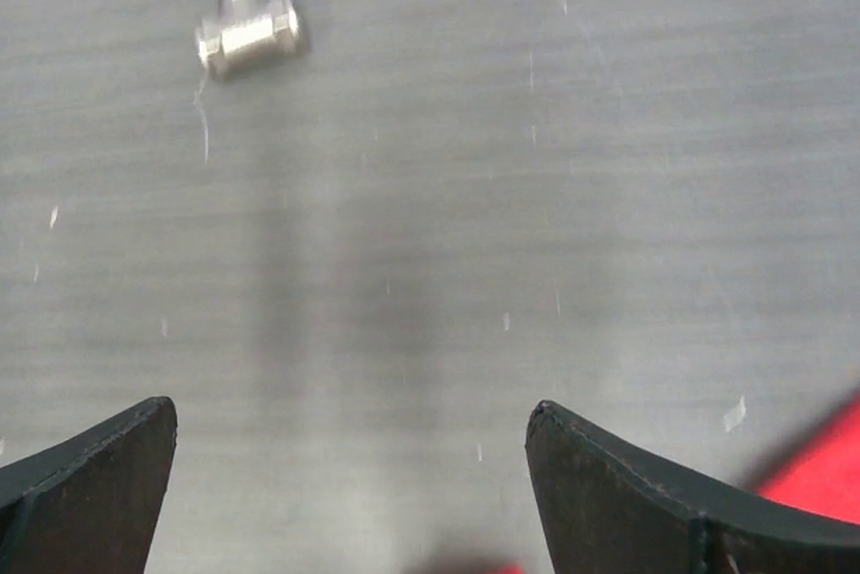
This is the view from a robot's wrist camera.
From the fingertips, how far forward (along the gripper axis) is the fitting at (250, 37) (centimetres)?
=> Measured along the approach axis, the fingertips are short of the fitting at (250, 37) by 19.1 cm.
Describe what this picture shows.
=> A blurry view down onto a grey, streaky surface shows two dark gripper fingers at the bottom, a small shiny metal piece at the top left, and parts of something red at the lower right and bottom edge.
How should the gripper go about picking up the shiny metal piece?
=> It should move so the piece sits between its two fingers, then close on it gently but firmly, since the smooth metal could slip.
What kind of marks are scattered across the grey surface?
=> It has small, pale scratches or flecks scattered over it, along with faint streaks.
